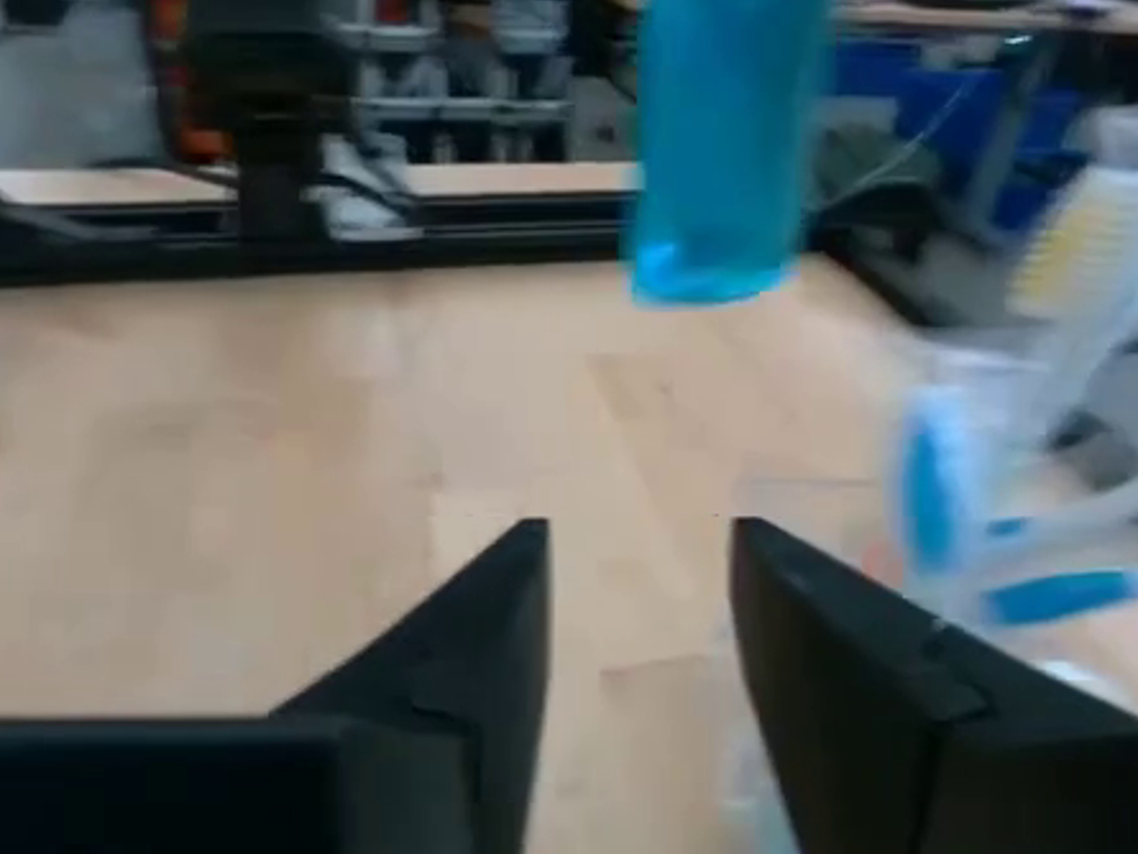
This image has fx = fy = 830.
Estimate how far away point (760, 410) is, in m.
0.414
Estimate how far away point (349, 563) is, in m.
0.310
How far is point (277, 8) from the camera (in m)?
0.419
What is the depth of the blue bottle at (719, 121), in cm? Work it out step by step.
Actual size ~ 2.6 cm
Endpoints: (640, 118), (811, 126)
Size in pixels = sqrt((811 - 640)**2 + (126 - 118)**2) = 171 px
Distance = focal length * actual size / size in pixels = 830 * 2.6 / 171 = 12.6 cm
